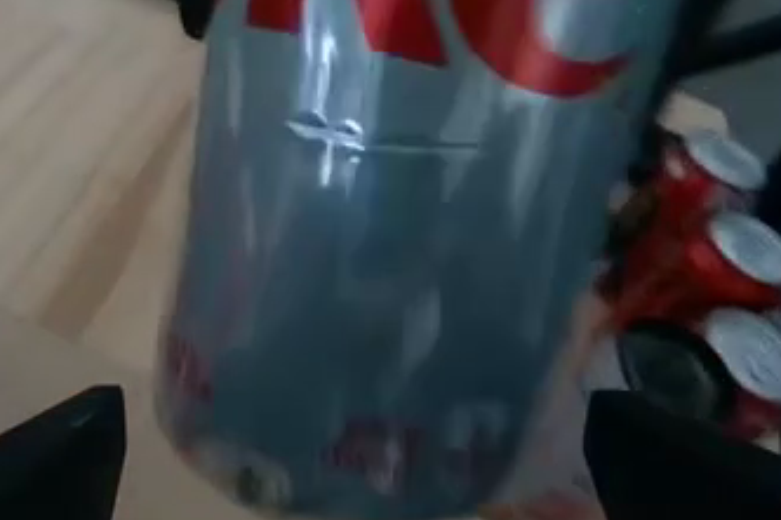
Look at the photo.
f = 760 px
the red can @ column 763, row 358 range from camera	37.3cm
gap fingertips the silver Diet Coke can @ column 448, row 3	5.7cm
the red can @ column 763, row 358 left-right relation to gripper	Right
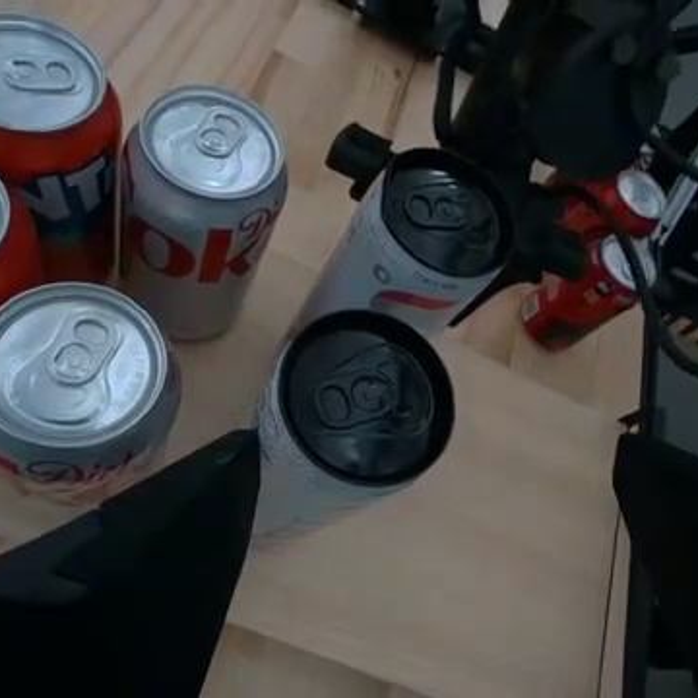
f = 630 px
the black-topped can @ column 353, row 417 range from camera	17.8cm
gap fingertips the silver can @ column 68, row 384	12.4cm
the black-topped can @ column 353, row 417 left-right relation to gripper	Left
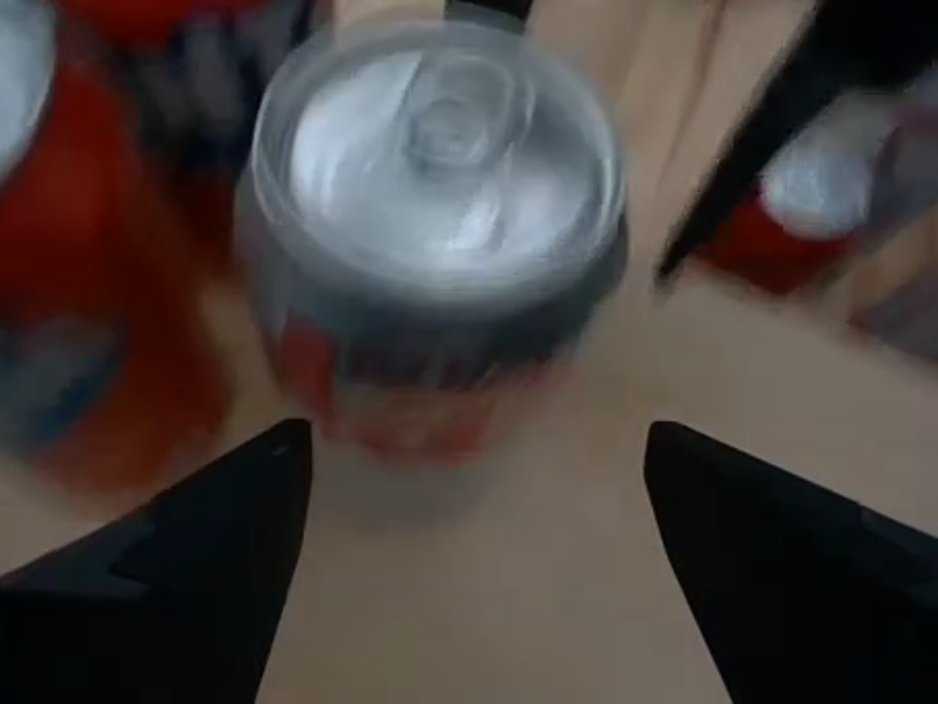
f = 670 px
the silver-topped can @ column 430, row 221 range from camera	10.8cm
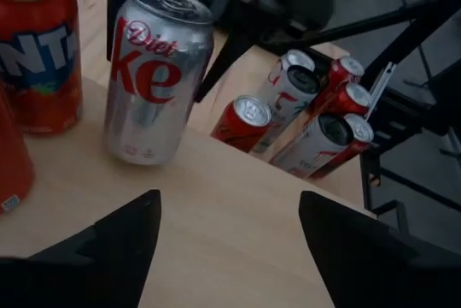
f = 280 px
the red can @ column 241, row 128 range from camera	36.4cm
